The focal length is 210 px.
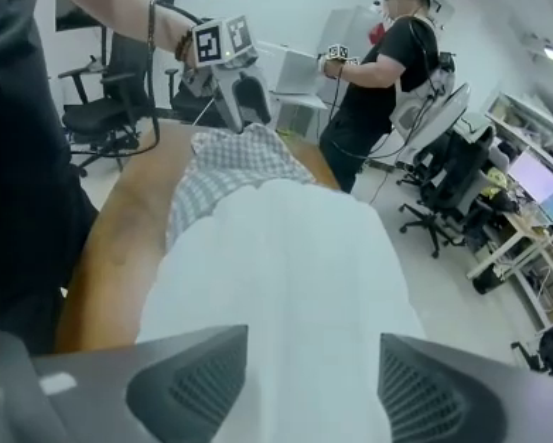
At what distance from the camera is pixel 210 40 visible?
1.011ft

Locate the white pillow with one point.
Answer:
[290,292]

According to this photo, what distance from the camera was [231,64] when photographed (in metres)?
0.361

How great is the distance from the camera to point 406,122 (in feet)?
3.110

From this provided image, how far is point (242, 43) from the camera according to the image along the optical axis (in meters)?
0.340

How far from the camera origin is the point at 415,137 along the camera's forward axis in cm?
94.7

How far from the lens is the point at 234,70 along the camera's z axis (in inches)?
14.94
